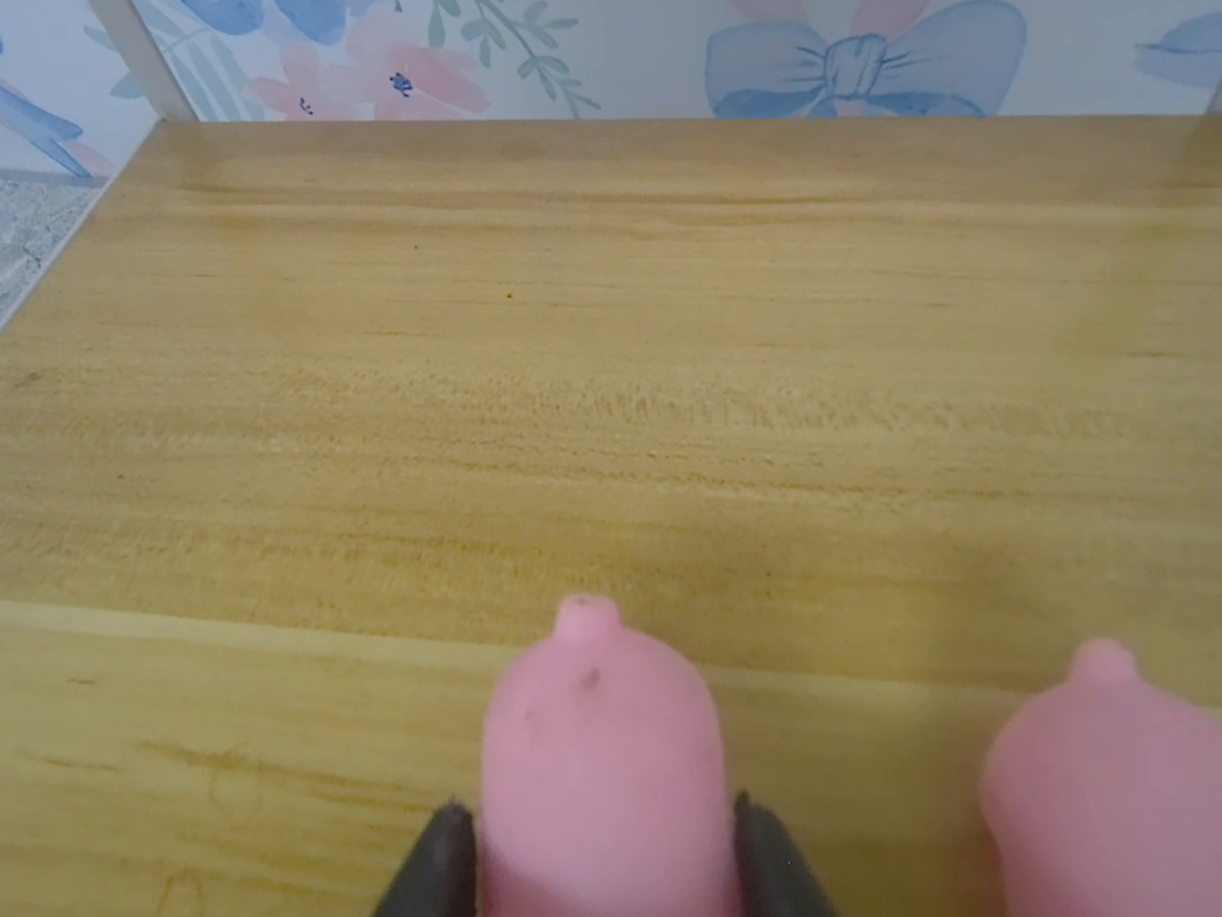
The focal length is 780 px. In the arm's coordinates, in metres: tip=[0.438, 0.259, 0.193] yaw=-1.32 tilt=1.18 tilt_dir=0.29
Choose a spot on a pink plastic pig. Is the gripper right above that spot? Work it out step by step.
Pink plastic pig: at (599, 733)
Where the gripper would land: (595, 849)
Error right in the picture ≈ 0.002 m
Error up in the picture ≈ 0.006 m
Picture right, in the arm's axes = (cos(yaw), sin(yaw)) = (cos(-1.32), sin(-1.32)) = (0.248, -0.969)
Picture up, in the arm's axes = (-sin(yaw), cos(yaw)) = (0.969, 0.248)
Move = error right * picture right + error up * picture up = 0.002 * (0.248, -0.969) + 0.006 * (0.969, 0.248) = (0.006, 0.000) m
Target = tip + move = (0.438, 0.259) + (0.006, 0.000) = (0.444, 0.259) m
Length of the move = sqrt(0.006^2 + 0.000^2) = 0.006 m
Lined up (within 0.02 m)? 0.006 < 0.02, so yes
